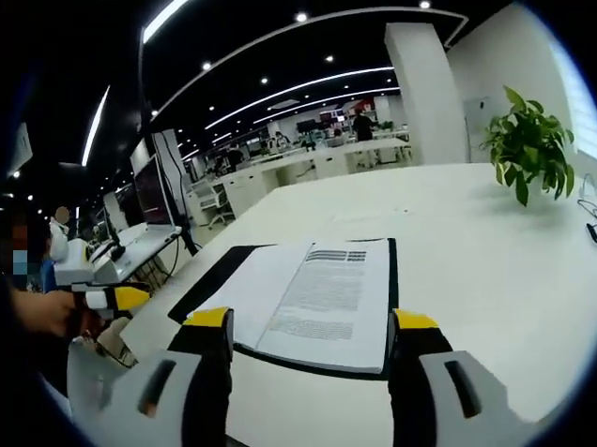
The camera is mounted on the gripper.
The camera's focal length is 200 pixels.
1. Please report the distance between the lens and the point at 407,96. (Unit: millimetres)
2028 mm
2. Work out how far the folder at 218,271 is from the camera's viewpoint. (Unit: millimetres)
506 mm
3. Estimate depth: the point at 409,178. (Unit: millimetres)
770 mm
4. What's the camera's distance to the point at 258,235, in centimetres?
65.0 cm
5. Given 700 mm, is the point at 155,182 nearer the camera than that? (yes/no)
yes
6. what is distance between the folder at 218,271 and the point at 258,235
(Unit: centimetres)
19.3 cm
